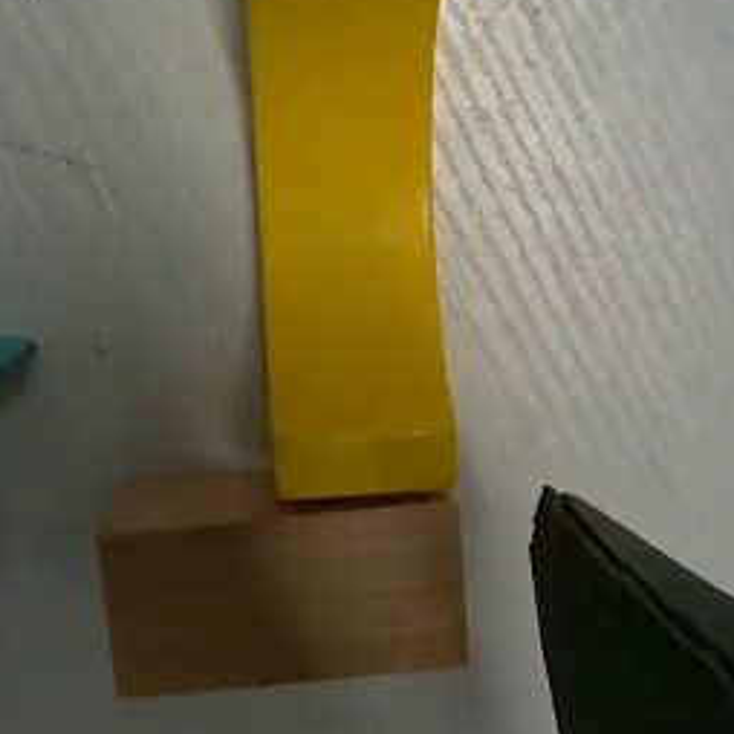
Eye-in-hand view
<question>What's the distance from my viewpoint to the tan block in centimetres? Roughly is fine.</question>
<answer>15 cm</answer>
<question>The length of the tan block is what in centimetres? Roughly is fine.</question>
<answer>5 cm</answer>
